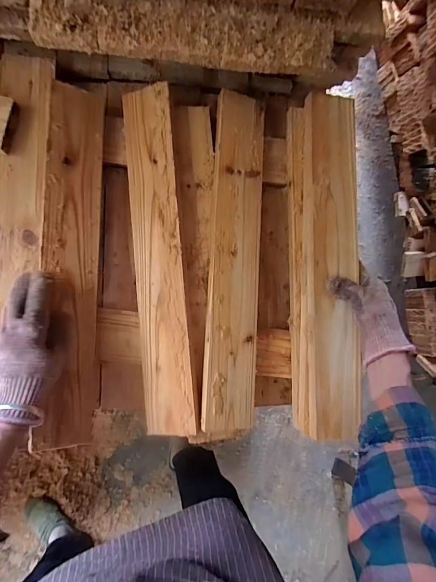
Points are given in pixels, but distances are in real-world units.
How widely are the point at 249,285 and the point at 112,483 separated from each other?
917 mm

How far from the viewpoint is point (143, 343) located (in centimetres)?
46.8

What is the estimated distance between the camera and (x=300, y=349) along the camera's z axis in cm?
49.1

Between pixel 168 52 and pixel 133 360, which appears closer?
pixel 168 52

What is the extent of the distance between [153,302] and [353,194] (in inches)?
12.80

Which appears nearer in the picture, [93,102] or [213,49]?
[213,49]

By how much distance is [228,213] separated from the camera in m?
0.481

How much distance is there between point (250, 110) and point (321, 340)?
0.355 m

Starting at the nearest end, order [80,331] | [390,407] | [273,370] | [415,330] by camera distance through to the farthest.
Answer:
[390,407] < [80,331] < [273,370] < [415,330]

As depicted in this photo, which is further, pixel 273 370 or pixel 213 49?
pixel 273 370

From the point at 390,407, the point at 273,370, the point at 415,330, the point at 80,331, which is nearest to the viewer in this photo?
the point at 390,407

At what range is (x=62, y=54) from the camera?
0.496 m

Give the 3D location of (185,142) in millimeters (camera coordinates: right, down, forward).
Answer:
(-48, -219, 496)

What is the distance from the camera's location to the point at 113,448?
106.4 cm

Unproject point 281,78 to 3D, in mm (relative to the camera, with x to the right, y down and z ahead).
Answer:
(101, -339, 539)

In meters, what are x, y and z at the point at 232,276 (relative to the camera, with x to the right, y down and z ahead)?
(0.020, -0.021, 0.474)

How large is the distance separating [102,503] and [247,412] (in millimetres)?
855

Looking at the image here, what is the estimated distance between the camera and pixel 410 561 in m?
0.248

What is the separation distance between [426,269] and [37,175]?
951mm

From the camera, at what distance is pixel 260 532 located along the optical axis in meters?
1.103

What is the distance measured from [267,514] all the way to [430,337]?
761 millimetres

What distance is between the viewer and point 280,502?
3.666 feet

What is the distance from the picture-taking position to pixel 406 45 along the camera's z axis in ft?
3.113
